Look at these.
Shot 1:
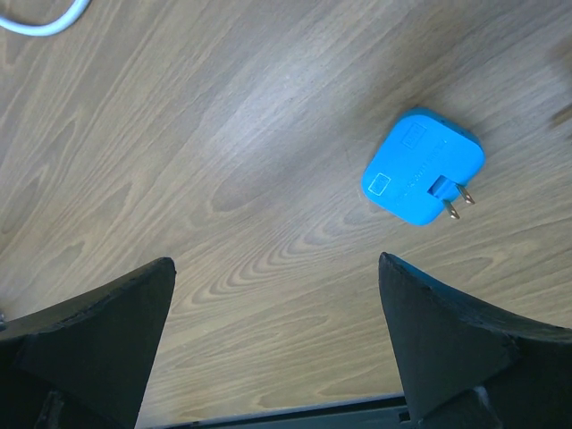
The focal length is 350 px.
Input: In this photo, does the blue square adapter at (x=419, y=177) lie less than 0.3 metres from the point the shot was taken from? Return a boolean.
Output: true
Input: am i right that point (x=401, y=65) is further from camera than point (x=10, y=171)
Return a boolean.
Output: false
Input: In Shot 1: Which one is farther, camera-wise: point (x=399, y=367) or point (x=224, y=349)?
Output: point (x=224, y=349)
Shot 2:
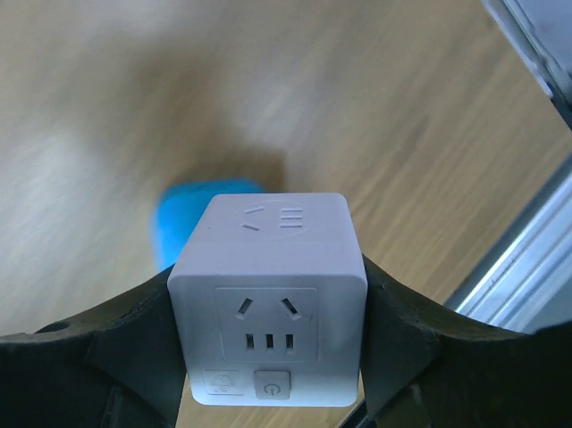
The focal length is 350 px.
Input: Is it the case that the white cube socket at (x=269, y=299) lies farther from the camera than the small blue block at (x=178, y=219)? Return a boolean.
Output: false
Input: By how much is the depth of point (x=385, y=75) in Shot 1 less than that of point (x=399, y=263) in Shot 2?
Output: 0.042 metres
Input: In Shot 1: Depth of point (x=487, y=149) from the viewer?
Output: approximately 0.208 metres
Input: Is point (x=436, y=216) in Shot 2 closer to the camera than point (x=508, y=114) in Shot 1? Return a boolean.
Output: false
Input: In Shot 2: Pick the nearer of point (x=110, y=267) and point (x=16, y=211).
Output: point (x=16, y=211)
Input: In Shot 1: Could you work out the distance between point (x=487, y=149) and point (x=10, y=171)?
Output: approximately 0.461 metres
